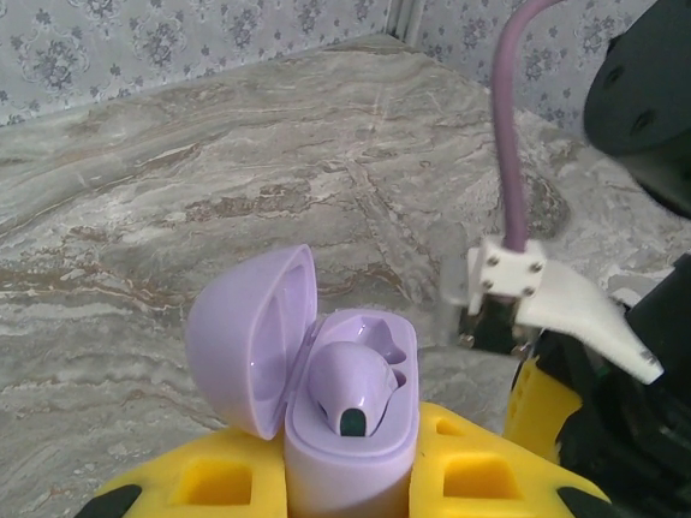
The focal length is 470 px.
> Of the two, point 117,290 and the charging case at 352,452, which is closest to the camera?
the charging case at 352,452
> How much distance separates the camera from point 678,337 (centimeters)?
16.7 cm
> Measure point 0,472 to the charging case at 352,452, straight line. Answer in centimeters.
27.8 cm
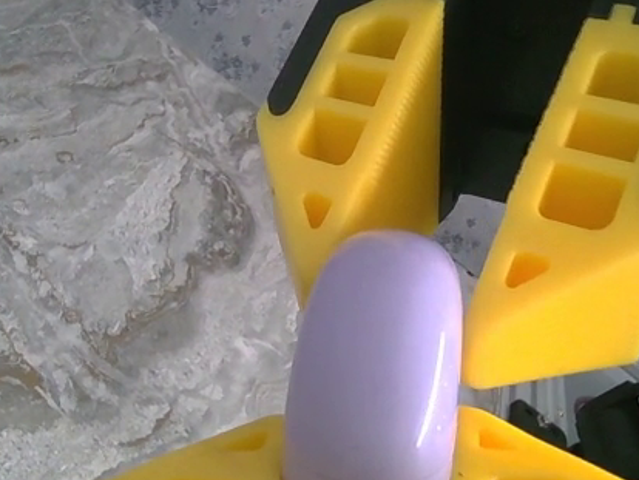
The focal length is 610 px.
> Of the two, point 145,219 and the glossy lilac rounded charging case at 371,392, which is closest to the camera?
the glossy lilac rounded charging case at 371,392
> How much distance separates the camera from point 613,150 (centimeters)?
9.3 cm
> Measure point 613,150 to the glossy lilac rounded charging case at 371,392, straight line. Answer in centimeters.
5.9 cm
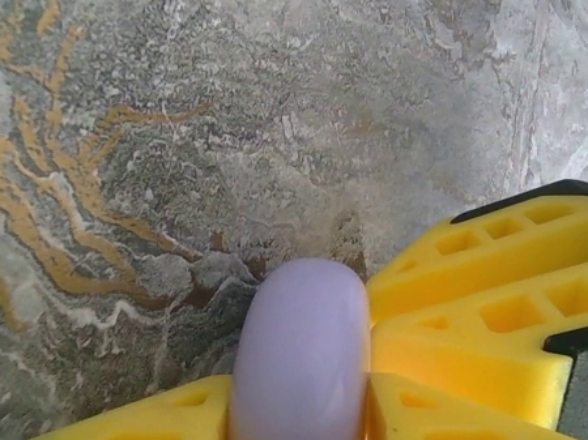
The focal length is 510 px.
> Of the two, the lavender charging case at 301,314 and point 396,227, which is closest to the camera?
the lavender charging case at 301,314
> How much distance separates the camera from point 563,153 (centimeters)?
30.7 cm
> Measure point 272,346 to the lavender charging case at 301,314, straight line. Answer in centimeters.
0.8 cm
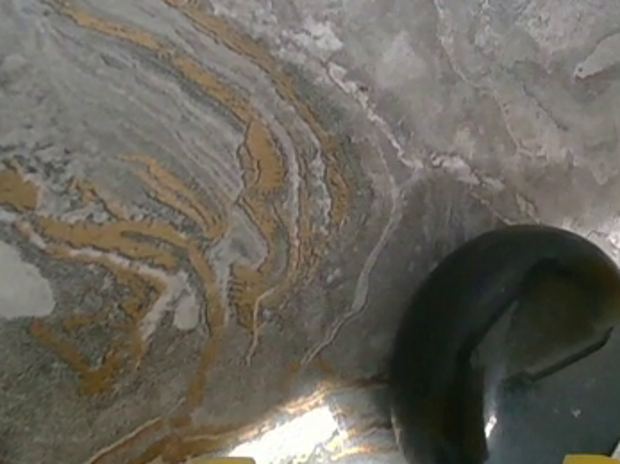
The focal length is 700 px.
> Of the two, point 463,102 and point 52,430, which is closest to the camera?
point 52,430
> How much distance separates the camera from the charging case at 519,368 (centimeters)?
10.1 cm
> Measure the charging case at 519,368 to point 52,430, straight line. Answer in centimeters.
6.3 cm
